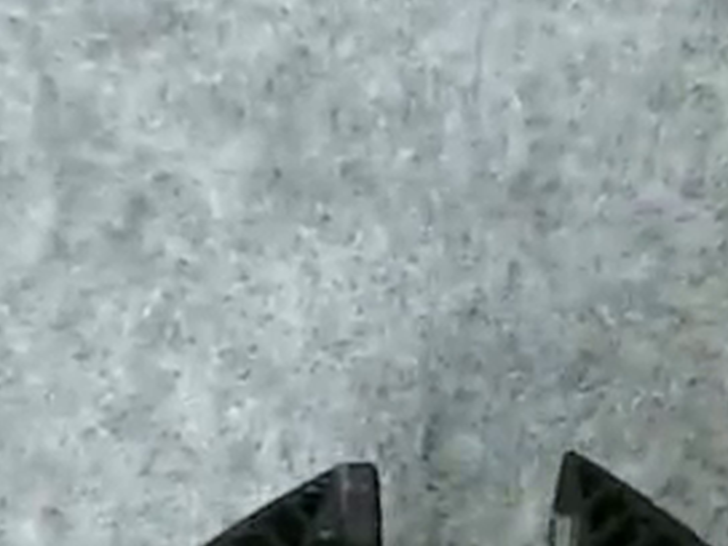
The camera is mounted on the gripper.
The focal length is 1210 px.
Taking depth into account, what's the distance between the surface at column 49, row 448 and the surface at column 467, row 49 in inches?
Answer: About 3 in, straight-line.
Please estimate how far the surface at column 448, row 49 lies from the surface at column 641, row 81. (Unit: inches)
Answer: The distance is about 1 in.
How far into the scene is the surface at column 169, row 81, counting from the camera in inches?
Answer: The surface at column 169, row 81 sits about 6 in away.
